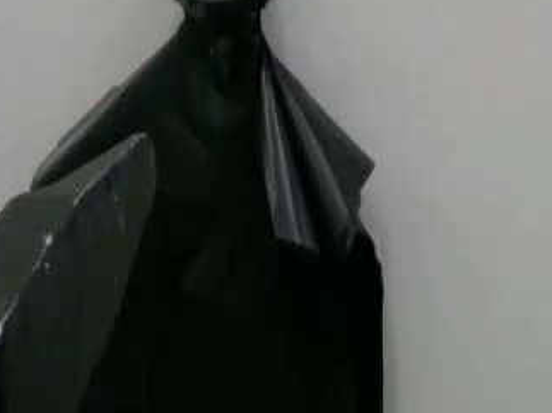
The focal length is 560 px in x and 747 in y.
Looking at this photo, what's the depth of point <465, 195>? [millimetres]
438 mm

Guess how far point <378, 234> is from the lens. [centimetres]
46.5 cm

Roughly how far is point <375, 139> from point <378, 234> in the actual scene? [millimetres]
61 mm

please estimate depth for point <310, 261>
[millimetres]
398 mm

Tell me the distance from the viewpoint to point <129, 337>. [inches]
19.3 in

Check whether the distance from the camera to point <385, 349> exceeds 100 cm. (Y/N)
N

